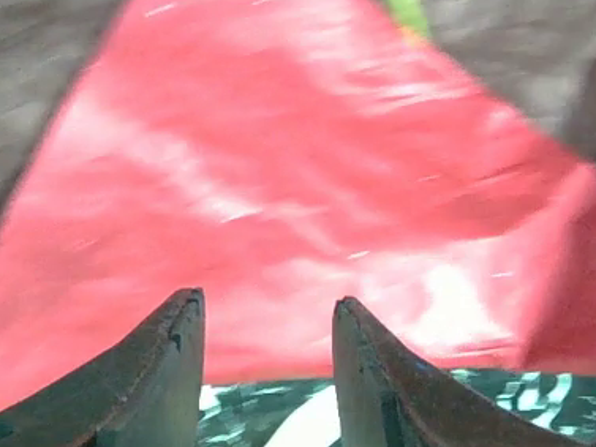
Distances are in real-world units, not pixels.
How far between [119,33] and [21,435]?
0.18m

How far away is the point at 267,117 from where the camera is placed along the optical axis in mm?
248

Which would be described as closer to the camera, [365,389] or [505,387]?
[365,389]

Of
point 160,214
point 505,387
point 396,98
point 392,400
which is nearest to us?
point 392,400

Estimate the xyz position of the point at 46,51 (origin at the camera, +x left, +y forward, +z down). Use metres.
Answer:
(0.087, 0.234, -0.060)

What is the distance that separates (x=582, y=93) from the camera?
0.29 m

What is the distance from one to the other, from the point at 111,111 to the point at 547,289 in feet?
0.62

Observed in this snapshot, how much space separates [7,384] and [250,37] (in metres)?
0.17

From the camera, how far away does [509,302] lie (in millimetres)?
292

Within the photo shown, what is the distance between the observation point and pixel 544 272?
0.29m

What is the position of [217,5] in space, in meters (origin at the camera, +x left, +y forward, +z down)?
(0.027, 0.227, -0.073)

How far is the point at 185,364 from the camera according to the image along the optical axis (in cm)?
12.1

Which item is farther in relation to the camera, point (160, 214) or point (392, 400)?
point (160, 214)

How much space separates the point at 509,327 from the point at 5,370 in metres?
0.21

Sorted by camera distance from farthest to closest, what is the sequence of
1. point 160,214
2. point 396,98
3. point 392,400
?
point 160,214
point 396,98
point 392,400

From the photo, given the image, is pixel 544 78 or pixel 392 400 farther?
pixel 544 78

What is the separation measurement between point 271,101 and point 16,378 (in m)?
0.15

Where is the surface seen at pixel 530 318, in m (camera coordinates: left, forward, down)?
(-0.098, 0.293, 0.040)

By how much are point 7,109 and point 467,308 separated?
0.20 meters

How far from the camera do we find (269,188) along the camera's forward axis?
26.5 cm

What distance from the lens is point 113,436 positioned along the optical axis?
0.238 feet

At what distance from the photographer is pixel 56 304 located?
26.8 centimetres

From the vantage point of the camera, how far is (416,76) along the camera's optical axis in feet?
0.79
